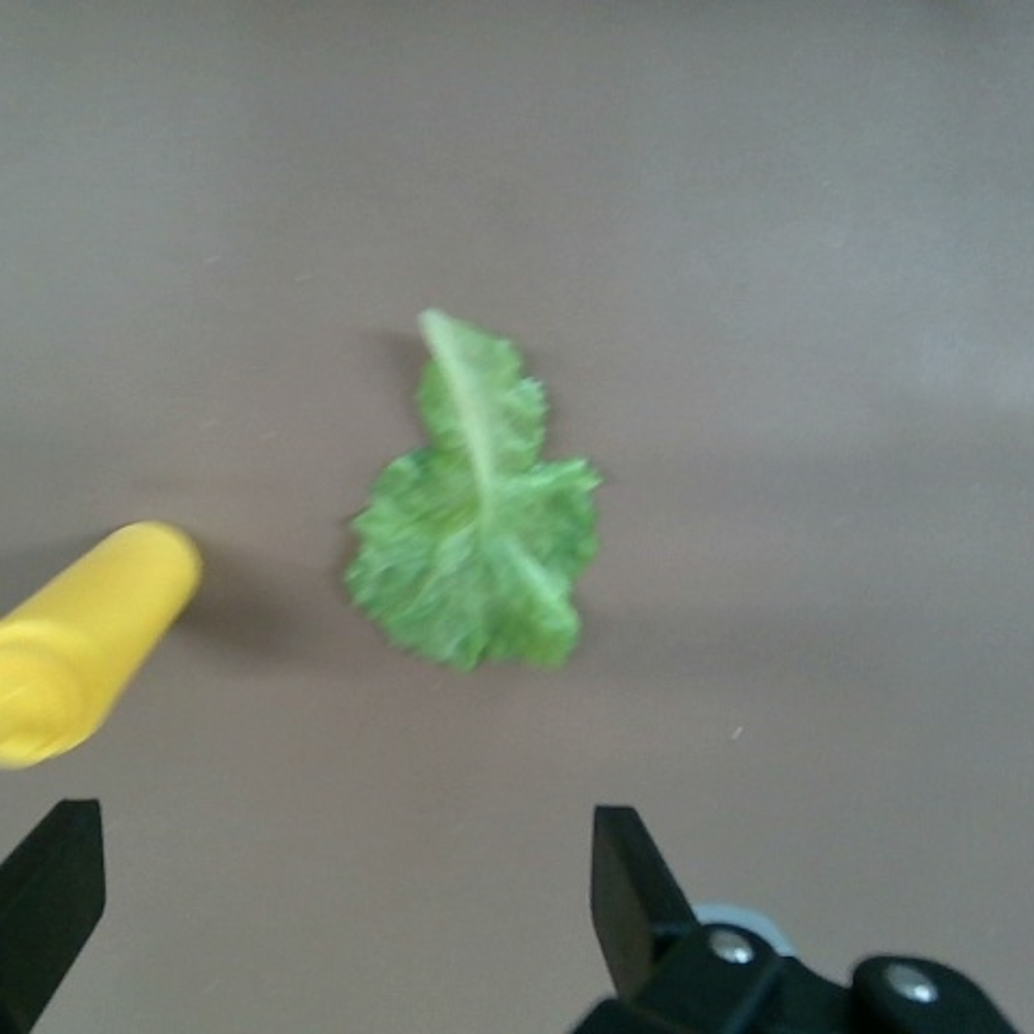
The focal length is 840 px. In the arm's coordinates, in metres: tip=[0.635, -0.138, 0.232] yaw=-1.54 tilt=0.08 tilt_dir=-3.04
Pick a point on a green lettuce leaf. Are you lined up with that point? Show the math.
Green lettuce leaf: at (474, 528)
Going straight down, the gripper lands at: (378, 549)
Offset right in the picture ≈ 0.043 m
Offset up in the picture ≈ 0.012 m
Picture right, in the arm's axes = (cos(yaw), sin(yaw)) = (cos(-1.54), sin(-1.54)) = (0.031, -1.000)
Picture up, in the arm's axes = (-sin(yaw), cos(yaw)) = (1.000, 0.031)
Move = offset right × picture right + offset up × picture up = 0.043 × (0.031, -1.000) + 0.012 × (1.000, 0.031) = (0.013, -0.043) m
New position = tip + move = (0.635, -0.138) + (0.013, -0.043) = (0.648, -0.181) m
Distance to move = √(0.013² + (-0.043)²) = 0.045 m
Lined up (within 0.02 m)? 0.045 ≥ 0.02, so no
